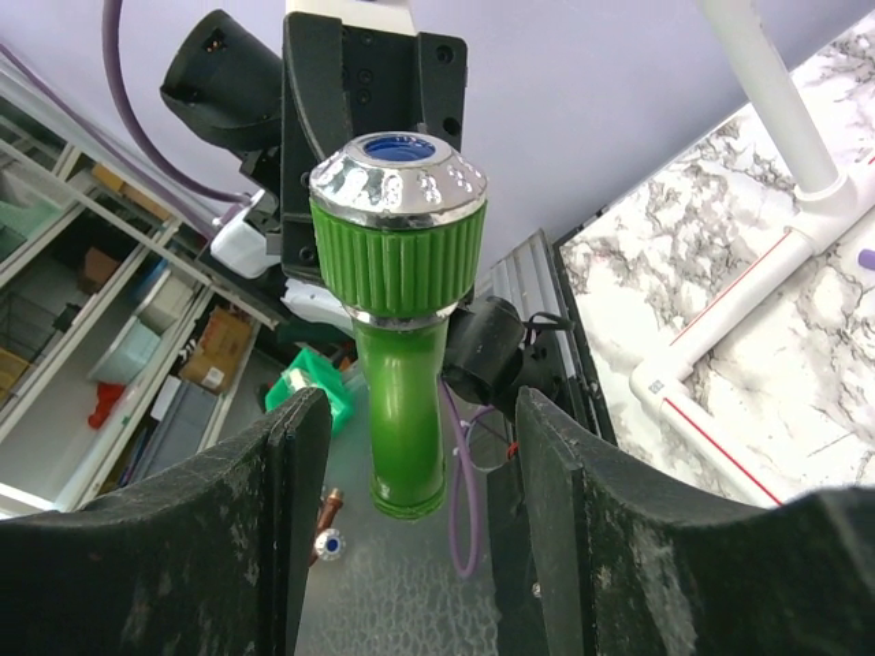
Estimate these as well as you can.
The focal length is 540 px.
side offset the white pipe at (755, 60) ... 20 cm right
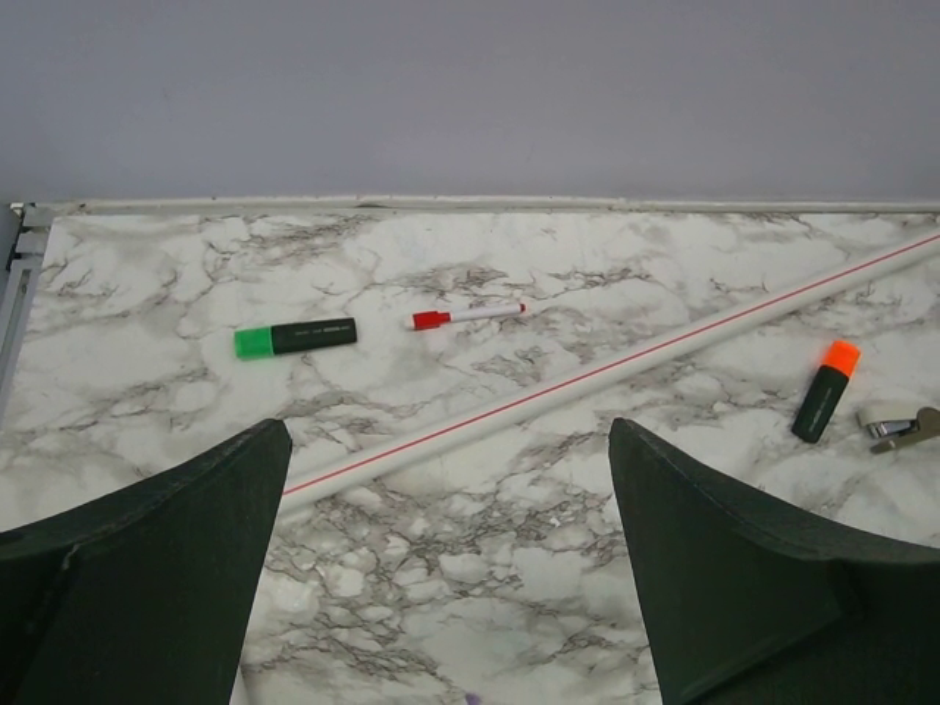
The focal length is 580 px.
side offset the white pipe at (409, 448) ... 5 cm left
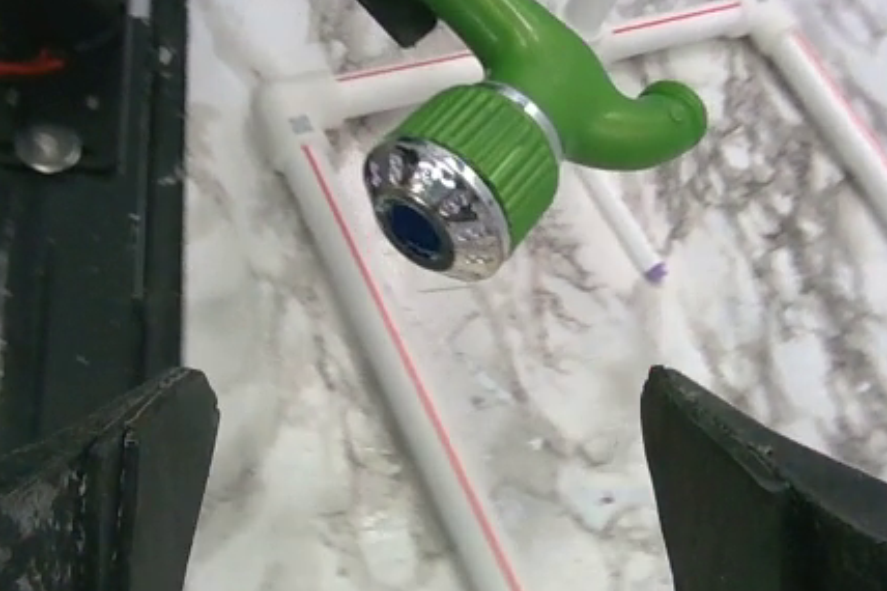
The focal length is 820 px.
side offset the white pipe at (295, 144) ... 8 cm left
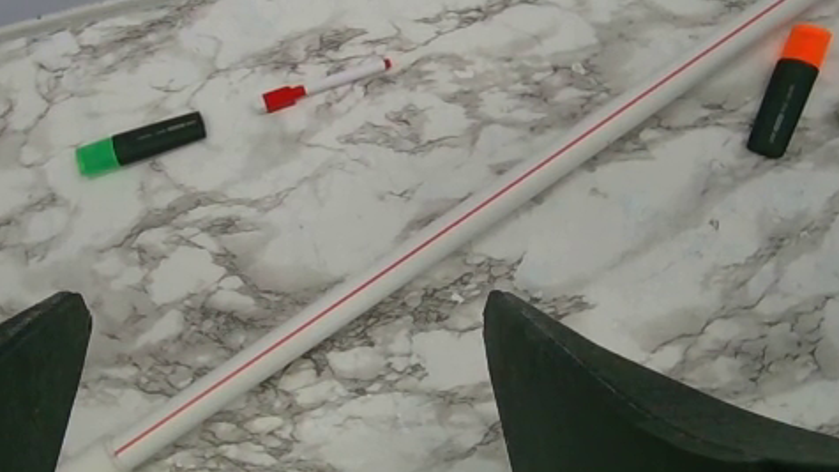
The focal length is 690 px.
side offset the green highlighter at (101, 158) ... 16 cm left
